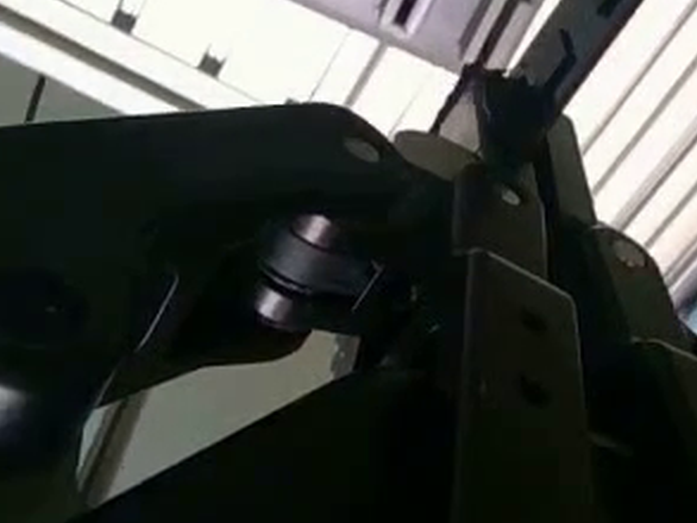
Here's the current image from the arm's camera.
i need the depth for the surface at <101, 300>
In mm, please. Roughly 79 millimeters.
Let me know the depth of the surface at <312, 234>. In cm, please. About 10.8 centimeters from the camera.
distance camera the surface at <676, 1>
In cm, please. About 36.8 centimeters.
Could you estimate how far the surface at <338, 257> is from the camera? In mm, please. The depth is 110 millimeters.
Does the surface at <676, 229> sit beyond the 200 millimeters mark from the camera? yes
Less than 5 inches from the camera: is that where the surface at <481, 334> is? yes
